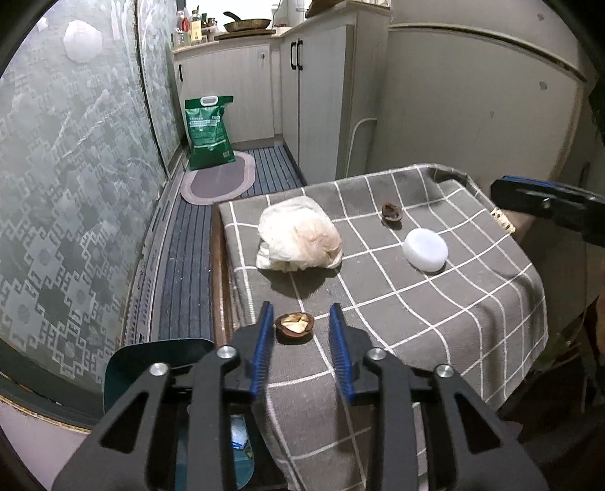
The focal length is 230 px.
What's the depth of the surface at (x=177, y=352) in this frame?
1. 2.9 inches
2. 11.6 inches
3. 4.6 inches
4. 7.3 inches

2. 11.6 inches

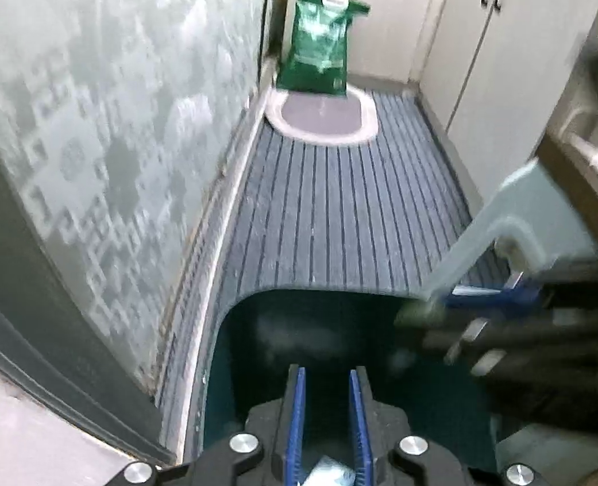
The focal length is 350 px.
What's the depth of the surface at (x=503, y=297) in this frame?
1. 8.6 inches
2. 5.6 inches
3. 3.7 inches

2. 5.6 inches

